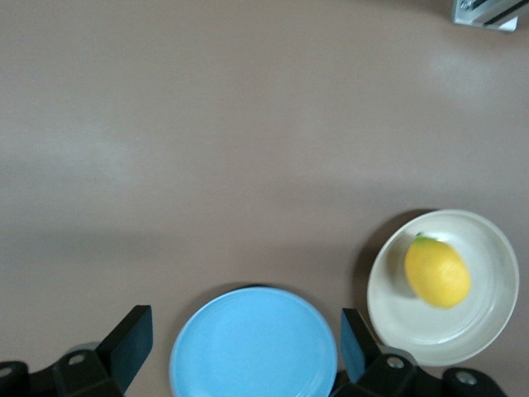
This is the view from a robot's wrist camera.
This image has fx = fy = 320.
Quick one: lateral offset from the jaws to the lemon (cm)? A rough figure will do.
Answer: right by 20 cm
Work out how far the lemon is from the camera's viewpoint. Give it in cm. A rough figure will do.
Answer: around 35 cm
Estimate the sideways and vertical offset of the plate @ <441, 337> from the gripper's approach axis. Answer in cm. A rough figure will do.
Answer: right by 24 cm, down by 13 cm
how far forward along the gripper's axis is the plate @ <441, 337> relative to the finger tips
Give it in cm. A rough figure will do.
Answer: around 24 cm
